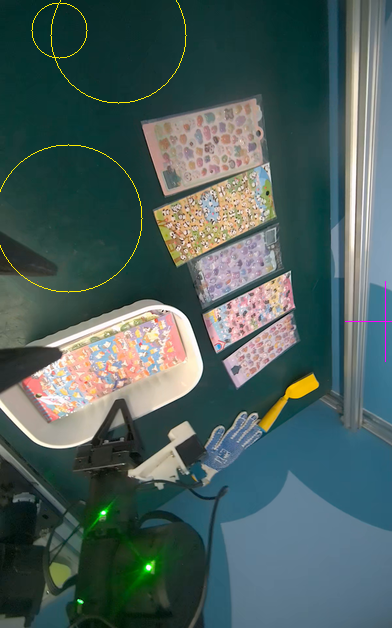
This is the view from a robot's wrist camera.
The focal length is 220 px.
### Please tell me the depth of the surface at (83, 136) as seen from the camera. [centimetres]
28.1 cm.

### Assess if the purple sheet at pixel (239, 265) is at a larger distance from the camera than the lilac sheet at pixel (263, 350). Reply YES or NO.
NO.

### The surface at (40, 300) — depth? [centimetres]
31.9 cm.

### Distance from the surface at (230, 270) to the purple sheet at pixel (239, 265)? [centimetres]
2.1 cm.

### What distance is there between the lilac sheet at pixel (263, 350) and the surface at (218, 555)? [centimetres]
46.8 cm.

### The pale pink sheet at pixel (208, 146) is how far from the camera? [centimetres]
33.9 cm.

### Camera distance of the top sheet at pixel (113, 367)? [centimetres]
34.9 cm.

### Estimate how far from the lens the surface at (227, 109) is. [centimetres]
33.3 cm.

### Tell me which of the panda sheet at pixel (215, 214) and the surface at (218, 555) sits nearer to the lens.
The panda sheet at pixel (215, 214).

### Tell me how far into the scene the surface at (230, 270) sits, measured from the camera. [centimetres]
42.3 cm.

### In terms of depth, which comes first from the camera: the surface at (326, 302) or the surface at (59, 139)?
The surface at (59, 139).

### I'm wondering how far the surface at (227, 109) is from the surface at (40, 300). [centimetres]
38.7 cm.

